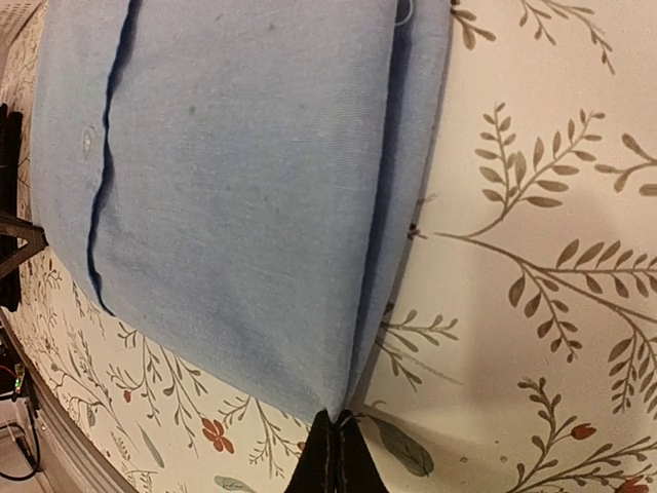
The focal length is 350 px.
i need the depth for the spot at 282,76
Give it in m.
The spot at 282,76 sits about 0.090 m away.
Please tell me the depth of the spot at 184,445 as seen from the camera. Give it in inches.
Maybe 5.6 in.
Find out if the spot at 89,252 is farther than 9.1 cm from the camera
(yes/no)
Yes
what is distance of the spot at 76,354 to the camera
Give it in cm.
Roughly 20.3 cm.
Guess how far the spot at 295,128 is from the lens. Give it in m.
Somewhere near 0.090 m.
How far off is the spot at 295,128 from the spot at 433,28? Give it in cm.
Estimated: 4.5 cm.
